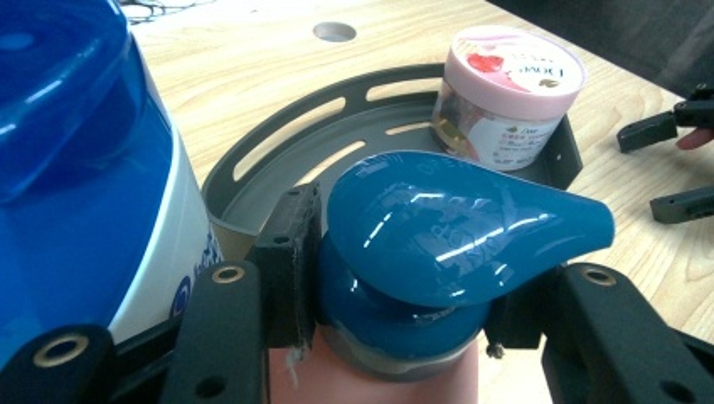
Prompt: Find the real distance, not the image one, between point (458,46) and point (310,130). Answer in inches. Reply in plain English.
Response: As the crow flies, point (458,46) to point (310,130) is 4.9 inches.

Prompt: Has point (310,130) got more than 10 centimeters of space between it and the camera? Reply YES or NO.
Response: YES.

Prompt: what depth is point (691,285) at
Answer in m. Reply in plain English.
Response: Seen from the camera, point (691,285) lies at a depth of 0.234 meters.

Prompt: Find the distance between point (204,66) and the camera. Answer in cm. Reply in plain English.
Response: The range from the camera to point (204,66) is 34.6 centimeters.

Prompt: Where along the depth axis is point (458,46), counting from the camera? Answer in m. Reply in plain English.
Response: The camera is separated from point (458,46) by 0.263 meters.

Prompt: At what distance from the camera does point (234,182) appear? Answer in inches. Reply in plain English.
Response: The distance from the camera to point (234,182) is 9.1 inches.

